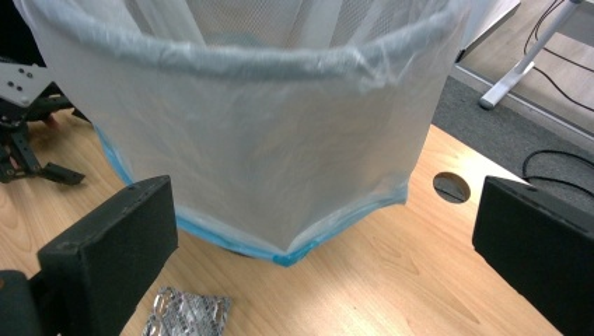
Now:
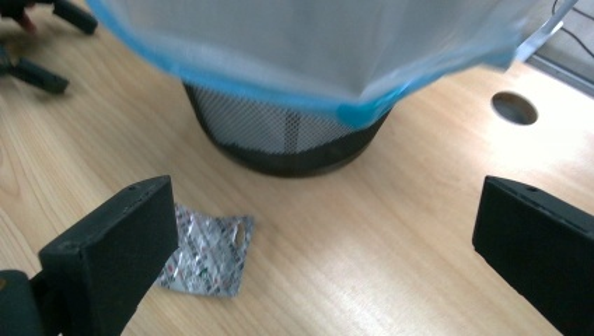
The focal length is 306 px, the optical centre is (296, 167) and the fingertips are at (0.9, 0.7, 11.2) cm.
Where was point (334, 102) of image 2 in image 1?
[270, 254]
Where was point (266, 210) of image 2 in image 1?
[242, 287]
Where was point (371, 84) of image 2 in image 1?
[296, 238]
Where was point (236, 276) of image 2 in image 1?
out of view
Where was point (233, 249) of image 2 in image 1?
[213, 325]
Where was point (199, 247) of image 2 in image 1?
[188, 321]
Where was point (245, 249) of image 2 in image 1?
[223, 326]
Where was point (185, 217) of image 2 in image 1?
[177, 297]
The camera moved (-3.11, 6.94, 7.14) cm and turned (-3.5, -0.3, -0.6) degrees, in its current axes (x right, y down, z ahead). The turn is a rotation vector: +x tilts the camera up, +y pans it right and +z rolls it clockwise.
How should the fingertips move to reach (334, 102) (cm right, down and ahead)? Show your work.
Match in image 1: (270, 254)
Lens distortion: small
Without the rotation = (270, 254) rotated by (3.5, 0.3, 0.6) degrees = (271, 234)
Parallax in y = 234 - 102 = 132 px
Pixels from centre = 234 - 167 = 67 px
Depth = (focal length * move down - pixels from centre * move ahead) / parallax = (306 * 6.94 - 67 * 7.14) / 132 = (2123.64 - 478.38) / 132 = 1645.26 / 132 = 12.5 cm
Right of the camera = (x - centre x) * depth / focal length = (334 - 296) * 12.5 / 306 = 1.6 cm
Down from the camera = (y - centre y) * depth / focal length = (102 - 167) * 12.5 / 306 = -2.7 cm
From the fingertips = (right, down, depth) - fingertips = (1.6, -2.7, 12.5) - (0.9, 0.7, 11.2) = (0.7, -3.4, 1.3) cm
Between the fingers? no
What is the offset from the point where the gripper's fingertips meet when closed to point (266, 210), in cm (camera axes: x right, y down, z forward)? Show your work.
Match in image 1: (242, 287)
Lens distortion: small
Without the rotation = (242, 287) rotated by (3.5, 0.3, 0.6) degrees = (244, 265)
Parallax in y = 265 - 210 = 55 px
Pixels from centre = 265 - 167 = 98 px
Depth = (focal length * move down - pixels from centre * move ahead) / parallax = (306 * 6.94 - 98 * 7.14) / 55 = (2123.64 - 699.72) / 55 = 1423.92 / 55 = 25.9 cm
Right of the camera = (x - centre x) * depth / focal length = (266 - 296) * 25.9 / 306 = -2.5 cm
Down from the camera = (y - centre y) * depth / focal length = (210 - 167) * 25.9 / 306 = 3.6 cm
From the fingertips = (right, down, depth) - fingertips = (-2.5, 3.6, 25.9) - (0.9, 0.7, 11.2) = (-3.4, 2.9, 14.7) cm
Between the fingers? no
